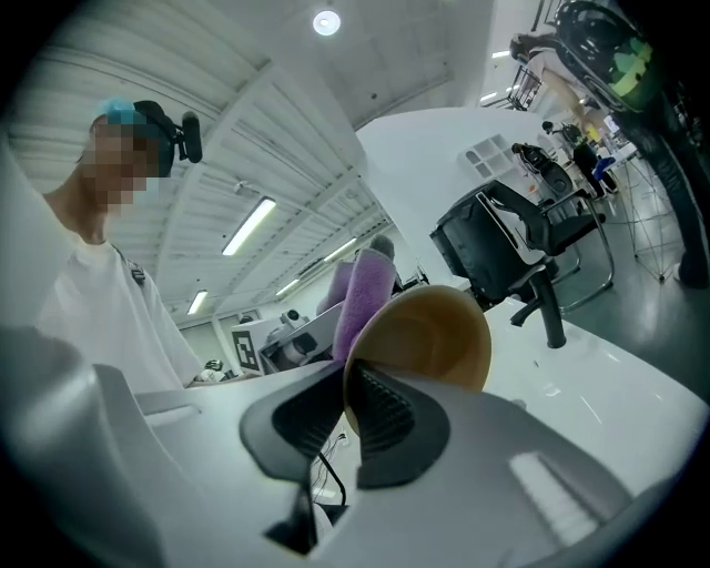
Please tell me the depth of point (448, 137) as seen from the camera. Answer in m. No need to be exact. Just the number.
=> 2.2
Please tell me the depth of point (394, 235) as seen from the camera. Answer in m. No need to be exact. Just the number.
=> 4.8
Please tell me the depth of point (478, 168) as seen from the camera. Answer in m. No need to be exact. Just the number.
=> 1.9
